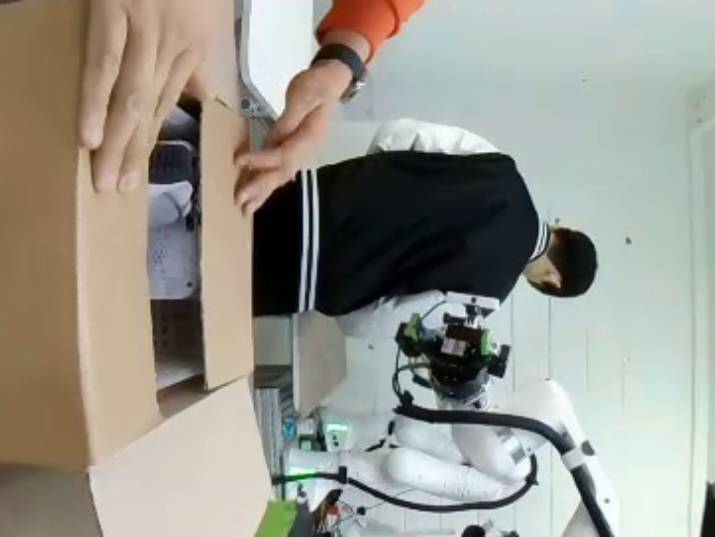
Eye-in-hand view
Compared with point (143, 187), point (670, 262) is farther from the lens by one hundred two inches.
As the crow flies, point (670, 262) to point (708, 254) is seven inches.
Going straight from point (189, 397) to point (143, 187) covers eight inches.
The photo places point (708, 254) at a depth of one hundred fifteen inches.
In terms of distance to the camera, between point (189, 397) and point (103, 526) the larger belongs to point (189, 397).
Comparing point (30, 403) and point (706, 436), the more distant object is point (706, 436).
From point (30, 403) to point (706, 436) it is one hundred twenty-nine inches.
